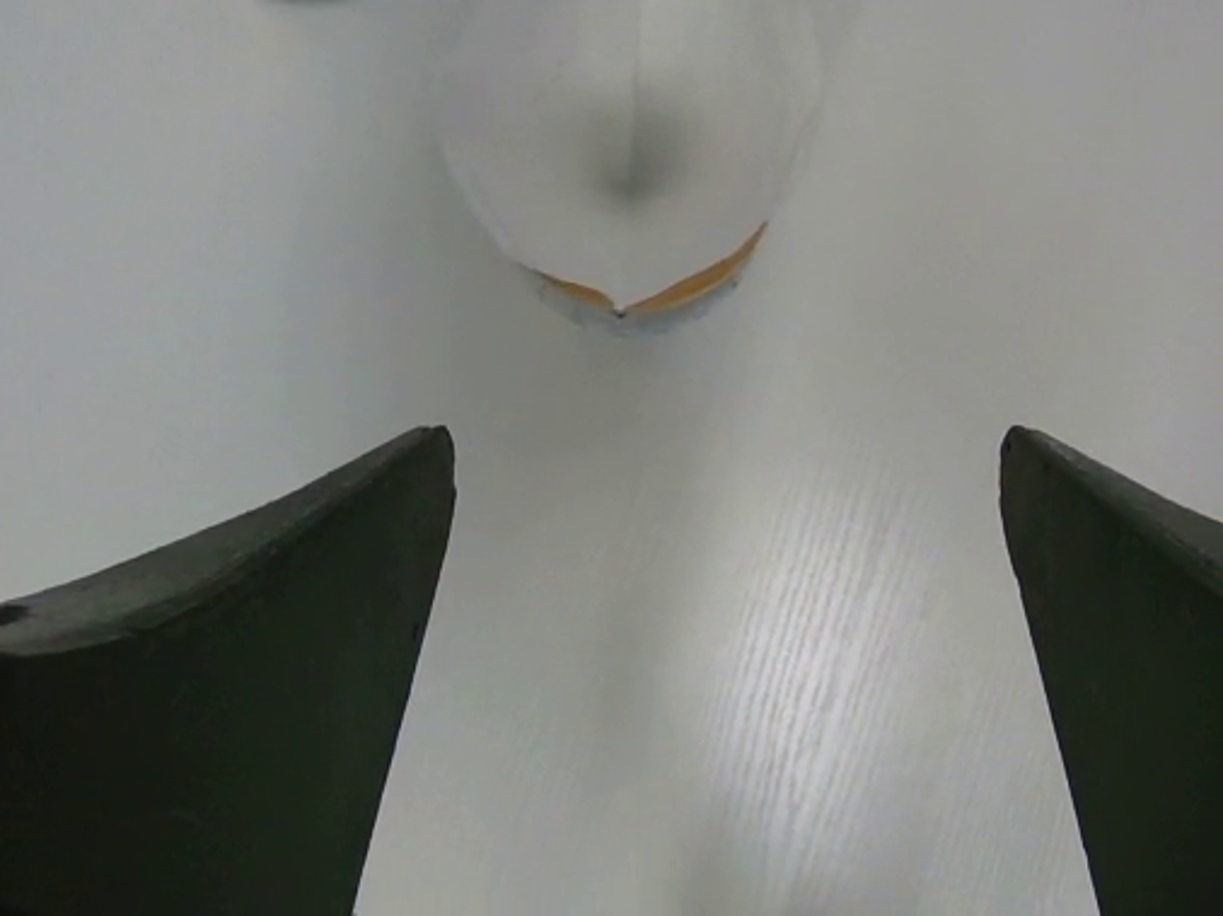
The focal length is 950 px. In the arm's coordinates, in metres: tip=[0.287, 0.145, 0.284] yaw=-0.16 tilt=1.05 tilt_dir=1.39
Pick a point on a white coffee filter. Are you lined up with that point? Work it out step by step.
White coffee filter: pixel (632, 83)
Going straight down, the gripper lands at: (703, 478)
Offset right in the image ~ -0.024 m
Offset up in the image ~ 0.117 m
Image right, in the arm's axes = (cos(yaw), sin(yaw)) = (cos(-0.16), sin(-0.16)) = (0.987, -0.159)
Image up, in the arm's axes = (-sin(yaw), cos(yaw)) = (0.159, 0.987)
Move = offset right * image right + offset up * image up = -0.024 * (0.987, -0.159) + 0.117 * (0.159, 0.987) = (-0.005, 0.119) m
Goal = tip + move = (0.287, 0.145) + (-0.005, 0.119) = (0.282, 0.264) m
Distance to move = sqrt((-0.005)**2 + 0.119**2) = 0.119 m
Lined up (within 0.02 m)? 0.119 >= 0.02, so no
